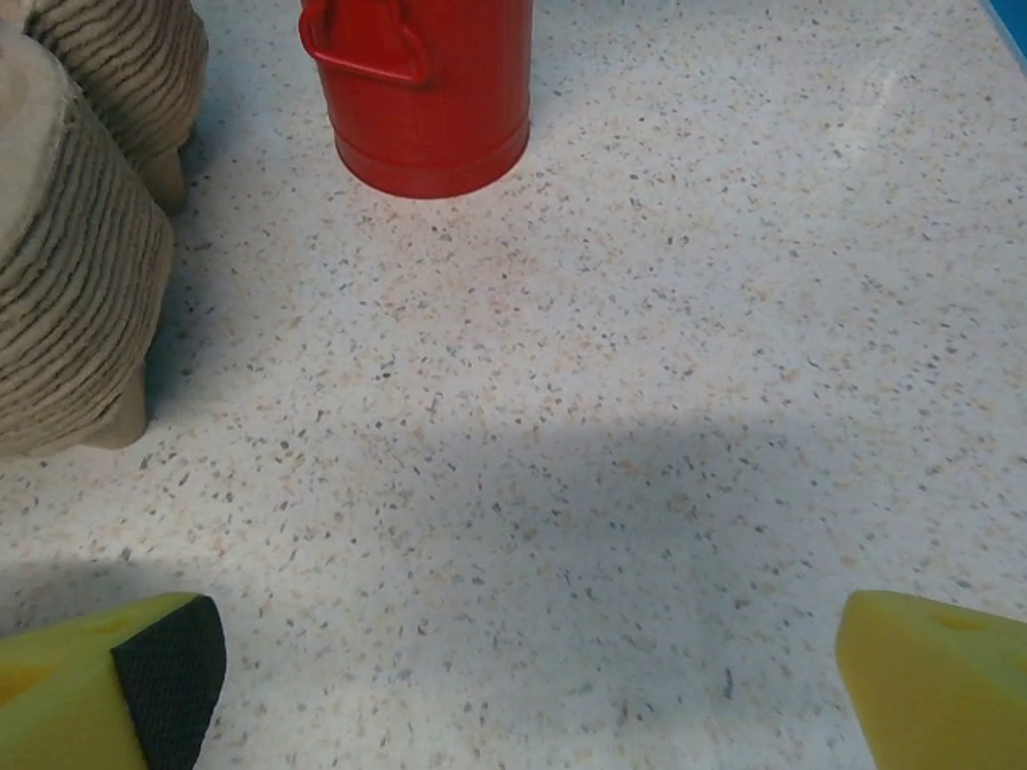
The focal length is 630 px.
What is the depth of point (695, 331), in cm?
24.4
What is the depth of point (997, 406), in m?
0.229
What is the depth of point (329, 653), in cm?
18.7
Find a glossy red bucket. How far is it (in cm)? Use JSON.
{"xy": [422, 76], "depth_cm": 21.5}
